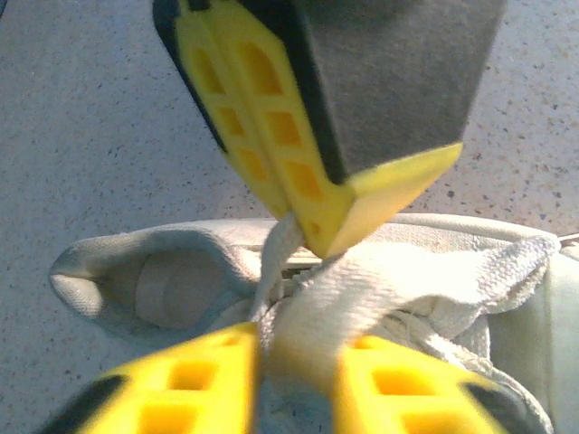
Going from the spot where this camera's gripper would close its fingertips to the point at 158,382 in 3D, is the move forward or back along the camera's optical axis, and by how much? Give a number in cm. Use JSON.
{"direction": "back", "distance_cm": 2.5}

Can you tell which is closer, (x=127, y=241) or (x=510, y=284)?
(x=510, y=284)

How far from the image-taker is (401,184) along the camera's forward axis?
6.9cm

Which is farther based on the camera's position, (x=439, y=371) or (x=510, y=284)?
(x=510, y=284)

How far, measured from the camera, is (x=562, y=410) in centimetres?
10.5

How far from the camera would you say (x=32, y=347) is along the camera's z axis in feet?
0.864

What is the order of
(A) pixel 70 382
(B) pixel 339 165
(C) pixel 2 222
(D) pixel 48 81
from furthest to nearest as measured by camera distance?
1. (D) pixel 48 81
2. (C) pixel 2 222
3. (A) pixel 70 382
4. (B) pixel 339 165

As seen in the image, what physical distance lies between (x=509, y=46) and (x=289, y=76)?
0.656 feet

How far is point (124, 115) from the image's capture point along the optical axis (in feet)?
0.984

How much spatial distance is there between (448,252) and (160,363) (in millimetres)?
108

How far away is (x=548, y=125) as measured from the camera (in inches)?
6.91

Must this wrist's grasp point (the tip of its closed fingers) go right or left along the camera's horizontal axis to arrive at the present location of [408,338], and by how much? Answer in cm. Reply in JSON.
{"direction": "right", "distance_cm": 3.7}

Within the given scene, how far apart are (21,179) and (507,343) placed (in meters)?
0.397

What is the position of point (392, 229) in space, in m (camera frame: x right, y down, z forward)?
(0.043, 0.005, 0.146)

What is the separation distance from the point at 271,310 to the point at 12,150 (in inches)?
15.05

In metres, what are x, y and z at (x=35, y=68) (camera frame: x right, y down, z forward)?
(-0.275, -0.161, 0.377)

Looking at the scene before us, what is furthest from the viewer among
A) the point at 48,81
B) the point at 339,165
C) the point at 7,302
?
the point at 48,81

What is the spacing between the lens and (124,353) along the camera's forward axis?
0.232 meters

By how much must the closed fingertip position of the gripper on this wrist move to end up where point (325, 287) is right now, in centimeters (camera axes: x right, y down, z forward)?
(0.8, -1.5, 0.0)

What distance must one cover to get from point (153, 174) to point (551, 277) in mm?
249

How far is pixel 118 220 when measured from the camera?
26.7cm

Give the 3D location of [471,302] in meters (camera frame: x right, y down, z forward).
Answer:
(0.057, 0.027, 0.109)

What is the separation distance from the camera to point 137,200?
0.266 m

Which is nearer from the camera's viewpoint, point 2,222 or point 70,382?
point 70,382

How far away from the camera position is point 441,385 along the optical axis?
63 millimetres

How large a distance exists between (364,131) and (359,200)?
0.013 m

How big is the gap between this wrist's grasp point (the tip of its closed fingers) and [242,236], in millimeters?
50
